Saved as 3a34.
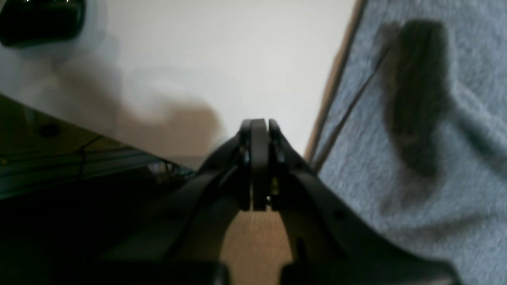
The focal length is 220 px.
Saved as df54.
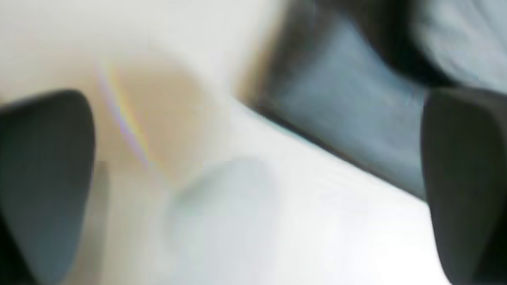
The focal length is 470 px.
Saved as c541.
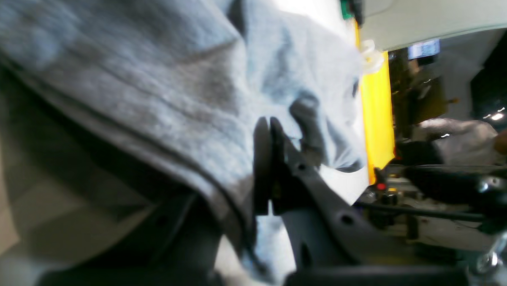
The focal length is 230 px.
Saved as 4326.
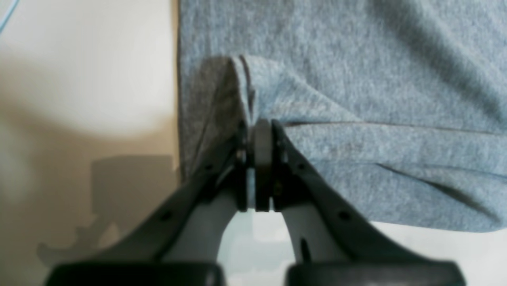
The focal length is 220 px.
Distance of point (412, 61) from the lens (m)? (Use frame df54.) 0.194 m
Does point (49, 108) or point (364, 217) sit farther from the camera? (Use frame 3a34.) point (49, 108)
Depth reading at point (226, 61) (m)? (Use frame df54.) 0.177 m
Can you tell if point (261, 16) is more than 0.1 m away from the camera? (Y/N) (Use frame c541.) Y
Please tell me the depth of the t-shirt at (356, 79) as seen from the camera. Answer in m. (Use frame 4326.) 0.151 m
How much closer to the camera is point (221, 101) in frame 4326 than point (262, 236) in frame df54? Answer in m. 0.034 m
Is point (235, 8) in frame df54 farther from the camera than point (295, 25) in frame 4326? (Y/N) Y
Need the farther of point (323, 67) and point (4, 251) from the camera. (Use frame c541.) point (323, 67)
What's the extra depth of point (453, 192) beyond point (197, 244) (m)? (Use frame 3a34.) 0.074 m
